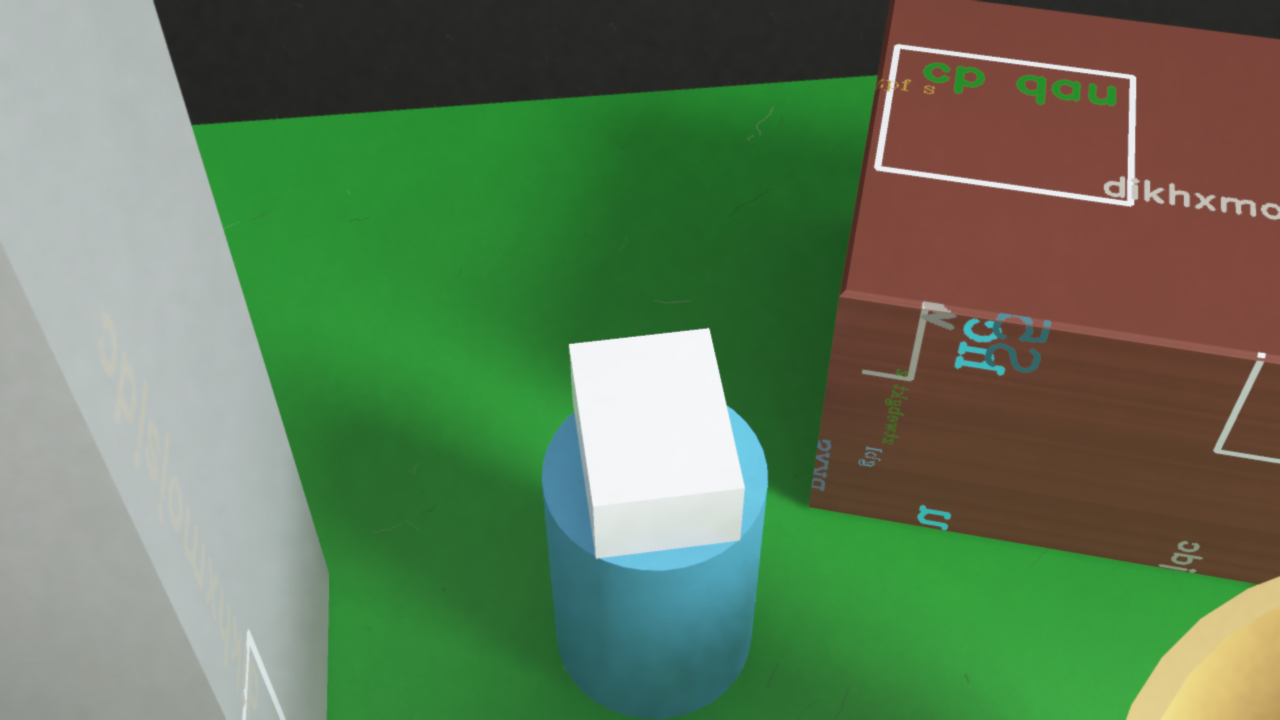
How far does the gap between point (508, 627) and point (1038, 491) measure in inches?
3.41

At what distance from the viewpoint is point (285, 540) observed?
21.7 centimetres

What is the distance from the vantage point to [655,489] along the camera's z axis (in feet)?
0.65

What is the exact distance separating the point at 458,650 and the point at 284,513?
0.144 feet

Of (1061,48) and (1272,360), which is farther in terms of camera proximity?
(1061,48)

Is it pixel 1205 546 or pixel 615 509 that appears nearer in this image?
pixel 615 509

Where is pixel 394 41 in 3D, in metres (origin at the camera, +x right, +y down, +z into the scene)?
(-0.085, -0.110, 0.541)

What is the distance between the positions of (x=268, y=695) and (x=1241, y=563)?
6.02 inches

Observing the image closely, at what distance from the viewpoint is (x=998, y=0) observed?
0.55 metres

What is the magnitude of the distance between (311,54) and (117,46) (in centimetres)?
40.6

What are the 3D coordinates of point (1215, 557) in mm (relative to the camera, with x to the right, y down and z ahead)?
(92, 32, 250)

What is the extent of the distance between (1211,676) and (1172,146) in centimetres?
10.2

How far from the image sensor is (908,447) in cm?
24.5

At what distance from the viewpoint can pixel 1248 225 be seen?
0.23m

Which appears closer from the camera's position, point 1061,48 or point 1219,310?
point 1219,310

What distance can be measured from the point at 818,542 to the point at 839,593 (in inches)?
0.40

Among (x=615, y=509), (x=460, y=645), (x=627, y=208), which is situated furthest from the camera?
(x=627, y=208)

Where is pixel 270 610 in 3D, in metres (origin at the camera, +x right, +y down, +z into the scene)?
(-0.047, 0.032, 0.201)

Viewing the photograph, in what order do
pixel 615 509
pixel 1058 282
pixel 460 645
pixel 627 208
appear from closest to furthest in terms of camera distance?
pixel 615 509 → pixel 1058 282 → pixel 460 645 → pixel 627 208

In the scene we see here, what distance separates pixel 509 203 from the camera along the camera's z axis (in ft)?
1.01

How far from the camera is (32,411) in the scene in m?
0.12

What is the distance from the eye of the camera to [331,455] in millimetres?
271

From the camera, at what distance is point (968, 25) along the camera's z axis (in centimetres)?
25.6
